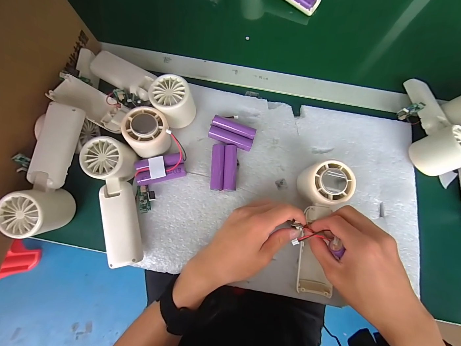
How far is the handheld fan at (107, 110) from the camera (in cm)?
28.1
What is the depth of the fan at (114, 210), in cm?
27.1
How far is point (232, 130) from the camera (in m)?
0.295
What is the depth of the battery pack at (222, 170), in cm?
29.5
